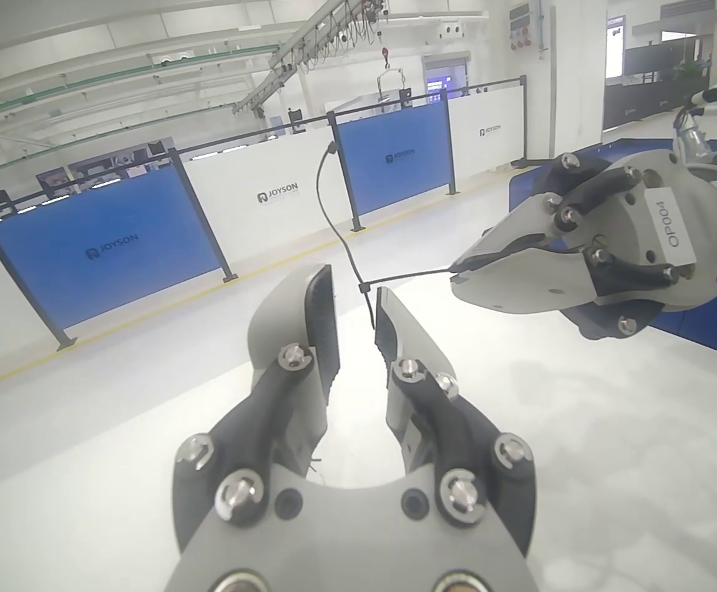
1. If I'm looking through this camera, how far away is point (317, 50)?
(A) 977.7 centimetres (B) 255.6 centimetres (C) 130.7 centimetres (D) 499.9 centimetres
(D)
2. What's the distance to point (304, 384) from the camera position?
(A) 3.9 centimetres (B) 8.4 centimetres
(B)
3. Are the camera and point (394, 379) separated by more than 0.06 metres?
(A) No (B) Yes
(B)
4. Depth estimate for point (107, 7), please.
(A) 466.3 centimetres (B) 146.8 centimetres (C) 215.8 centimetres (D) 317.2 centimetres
(D)
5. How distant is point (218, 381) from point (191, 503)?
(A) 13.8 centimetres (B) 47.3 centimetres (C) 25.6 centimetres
(B)
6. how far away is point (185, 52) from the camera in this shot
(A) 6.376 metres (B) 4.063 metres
(B)
